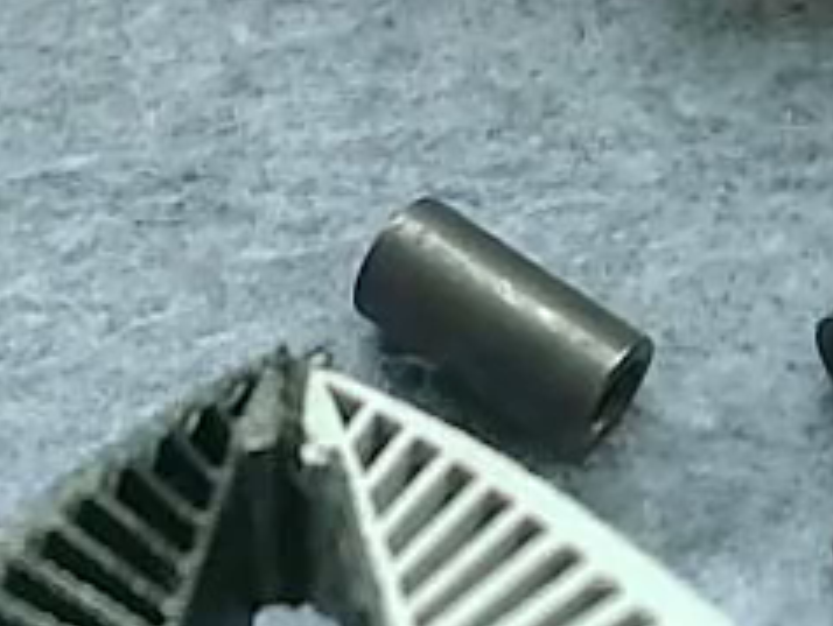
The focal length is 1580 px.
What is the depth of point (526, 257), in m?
0.210
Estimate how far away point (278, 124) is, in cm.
22.6
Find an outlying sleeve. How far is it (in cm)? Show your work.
Position in the image: (502, 323)
Edges: (456, 392), (538, 266)
Size in the image = √((538 − 456)² + (392 − 266)²) = 150 px
Physical size ≈ 1.9 cm
Distance = focal length × physical size / size in the image = 1580 × 1.9 / 150 = 20.0 cm
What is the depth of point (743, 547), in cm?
18.6
